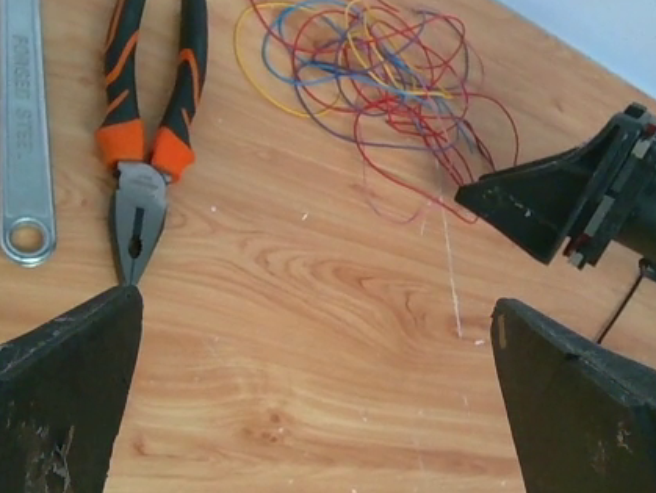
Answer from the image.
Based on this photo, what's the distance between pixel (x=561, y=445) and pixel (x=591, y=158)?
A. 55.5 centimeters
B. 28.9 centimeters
B

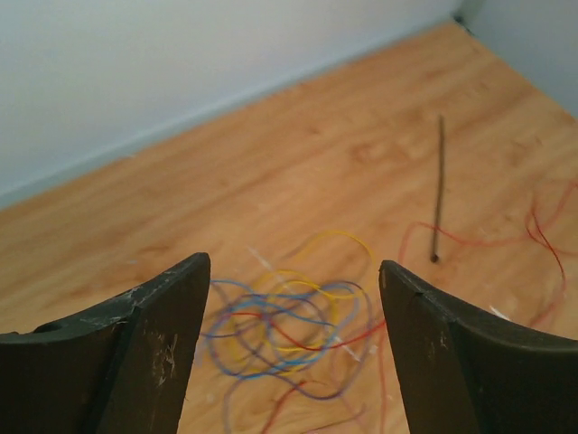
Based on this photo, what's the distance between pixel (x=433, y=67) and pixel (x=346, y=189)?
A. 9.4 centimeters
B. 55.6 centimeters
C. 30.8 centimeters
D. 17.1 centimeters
C

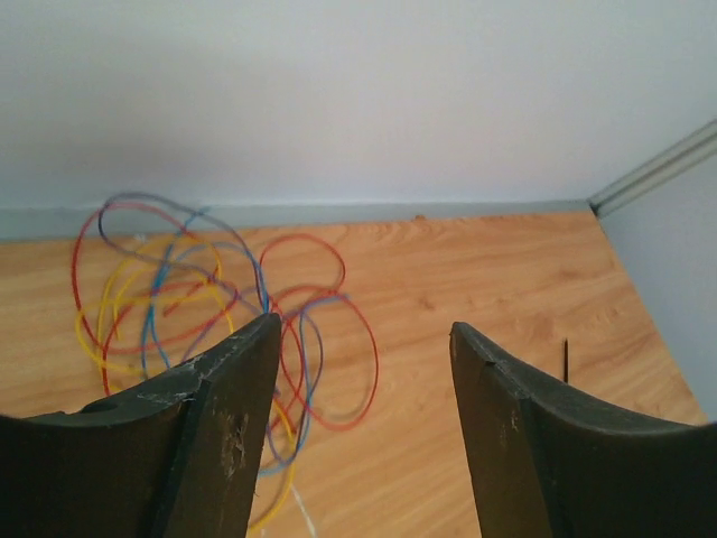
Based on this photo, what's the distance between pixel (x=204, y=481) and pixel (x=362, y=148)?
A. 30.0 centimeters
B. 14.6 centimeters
A

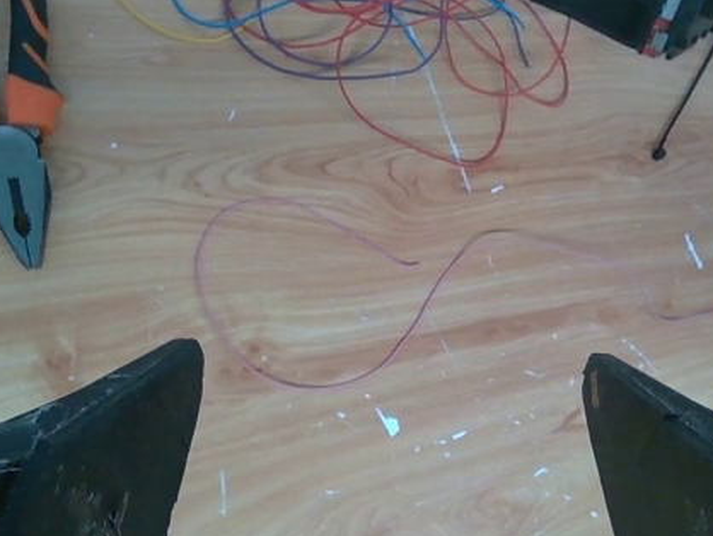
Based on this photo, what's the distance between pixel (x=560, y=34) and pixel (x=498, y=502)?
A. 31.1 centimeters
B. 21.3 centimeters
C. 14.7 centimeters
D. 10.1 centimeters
A

